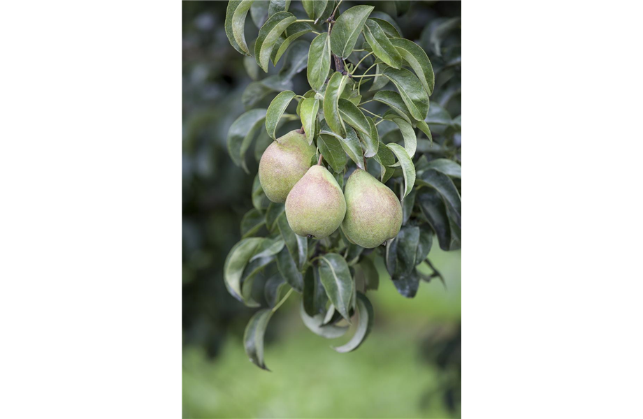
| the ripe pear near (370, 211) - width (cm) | 6 |
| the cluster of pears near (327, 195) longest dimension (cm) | 15 |
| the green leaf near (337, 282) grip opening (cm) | 4 |
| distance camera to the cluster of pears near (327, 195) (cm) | 85 |
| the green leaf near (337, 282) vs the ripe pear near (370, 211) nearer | ripe pear |
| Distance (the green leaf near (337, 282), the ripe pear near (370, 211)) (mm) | 223 |
